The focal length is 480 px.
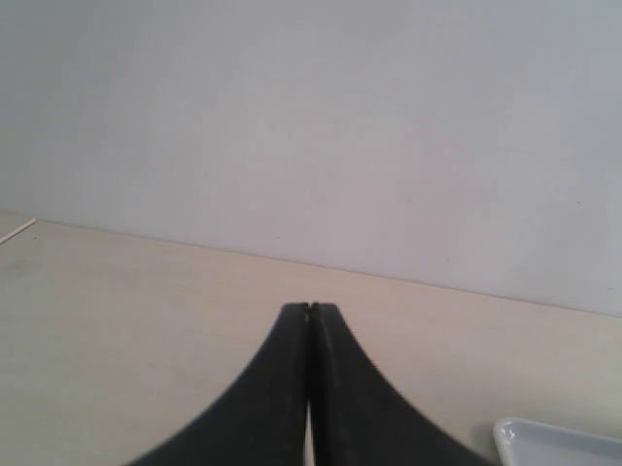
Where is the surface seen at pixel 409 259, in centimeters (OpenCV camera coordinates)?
(15.0, 7.2, 71.2)

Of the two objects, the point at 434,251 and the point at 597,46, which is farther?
the point at 434,251

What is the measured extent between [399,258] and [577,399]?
279 mm

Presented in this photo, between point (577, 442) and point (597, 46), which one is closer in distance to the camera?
point (577, 442)

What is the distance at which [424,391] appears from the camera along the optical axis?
19.07 inches

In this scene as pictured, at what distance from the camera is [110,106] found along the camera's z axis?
64.3 cm

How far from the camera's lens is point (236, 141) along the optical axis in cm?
65.3

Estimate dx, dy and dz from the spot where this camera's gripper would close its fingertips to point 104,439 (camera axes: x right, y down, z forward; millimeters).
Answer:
(-157, 142, 248)

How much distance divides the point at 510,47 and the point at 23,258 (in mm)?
655

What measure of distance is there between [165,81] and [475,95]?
1.315ft

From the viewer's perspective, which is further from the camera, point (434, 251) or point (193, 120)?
point (434, 251)

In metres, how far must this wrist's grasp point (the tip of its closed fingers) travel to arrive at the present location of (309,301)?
0.504

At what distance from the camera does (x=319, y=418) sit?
0.292 feet

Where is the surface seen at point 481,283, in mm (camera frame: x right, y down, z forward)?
(259, 109, 722)

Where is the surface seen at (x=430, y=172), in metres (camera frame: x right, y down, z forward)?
(0.166, -0.054, 0.658)

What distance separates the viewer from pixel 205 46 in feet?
1.993

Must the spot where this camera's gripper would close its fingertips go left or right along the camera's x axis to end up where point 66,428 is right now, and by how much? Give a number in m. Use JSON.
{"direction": "left", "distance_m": 0.187}

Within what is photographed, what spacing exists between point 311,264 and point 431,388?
0.914ft

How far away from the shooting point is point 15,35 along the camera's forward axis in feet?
2.011

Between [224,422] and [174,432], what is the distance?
36.2cm

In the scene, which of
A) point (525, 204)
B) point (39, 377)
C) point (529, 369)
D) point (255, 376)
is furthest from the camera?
point (525, 204)

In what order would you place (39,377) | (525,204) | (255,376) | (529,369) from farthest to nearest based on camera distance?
(525,204) → (529,369) → (39,377) → (255,376)

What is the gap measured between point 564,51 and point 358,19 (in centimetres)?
25.5

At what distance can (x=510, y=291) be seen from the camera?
0.724 metres

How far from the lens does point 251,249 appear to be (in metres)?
0.717

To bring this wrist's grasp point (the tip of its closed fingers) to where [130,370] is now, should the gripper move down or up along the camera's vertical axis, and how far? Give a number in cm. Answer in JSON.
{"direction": "down", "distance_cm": 11.4}

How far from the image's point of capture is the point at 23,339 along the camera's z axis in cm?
46.0
